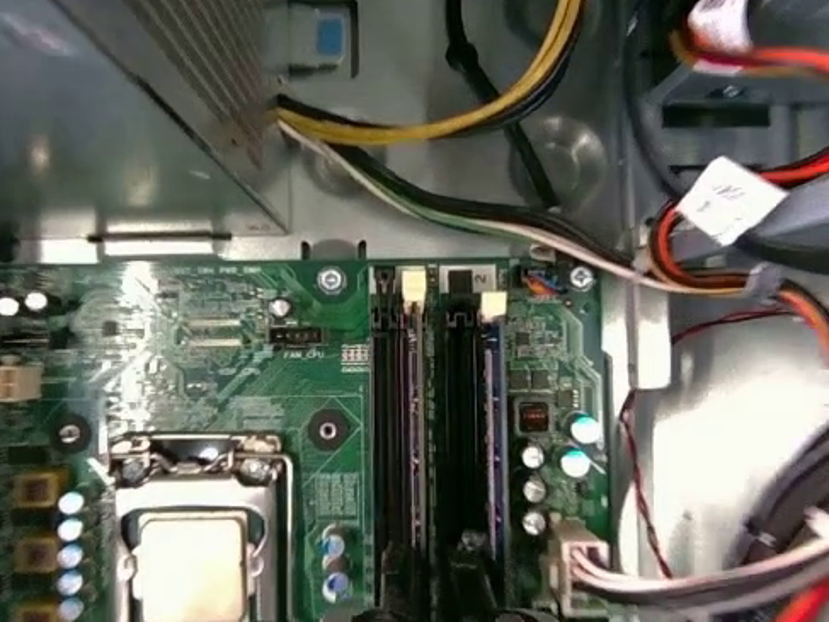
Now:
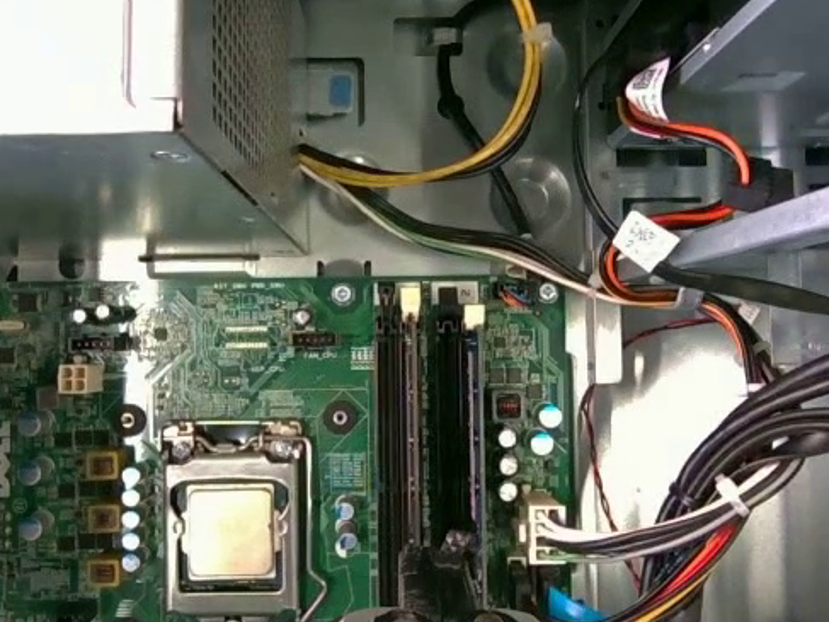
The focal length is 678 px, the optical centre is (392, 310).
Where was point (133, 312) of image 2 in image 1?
[77, 302]
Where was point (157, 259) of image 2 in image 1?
[108, 239]
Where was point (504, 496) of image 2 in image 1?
[529, 528]
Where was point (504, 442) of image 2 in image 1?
[529, 461]
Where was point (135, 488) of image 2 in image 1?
[77, 517]
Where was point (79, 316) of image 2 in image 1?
[7, 306]
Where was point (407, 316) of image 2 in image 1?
[410, 306]
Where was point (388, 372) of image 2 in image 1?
[387, 375]
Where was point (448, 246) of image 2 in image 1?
[460, 221]
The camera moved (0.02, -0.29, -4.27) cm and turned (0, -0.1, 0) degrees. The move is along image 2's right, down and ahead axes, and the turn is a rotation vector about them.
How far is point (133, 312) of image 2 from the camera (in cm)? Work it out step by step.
Match in image 1: (77, 302)
Lens distortion: small
Without the rotation = (77, 302) rotated by (0, 0.1, 0) degrees = (78, 302)
Parallax in x = 78 - 133 = -55 px
Pixels from centre = 78 - 392 = -314 px
Depth = (focal length × move right - pixels from centre × move ahead) / parallax = (678 × 0.02 - (-314) × (-4.27)) / (-55) = (13.56 - 1340.78) / (-55) = -1327.22 / (-55) = 24.1 cm
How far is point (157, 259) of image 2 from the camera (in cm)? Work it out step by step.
Match in image 1: (108, 239)
Lens distortion: small
Without the rotation = (108, 239) rotated by (0, 0.1, 0) degrees = (109, 239)
Parallax in x = 109 - 157 = -48 px
Pixels from centre = 109 - 392 = -283 px
Depth = (focal length × move right - pixels from centre × move ahead) / parallax = (678 × 0.02 - (-283) × (-4.27)) / (-48) = (13.56 - 1208.41) / (-48) = -1194.85 / (-48) = 24.9 cm
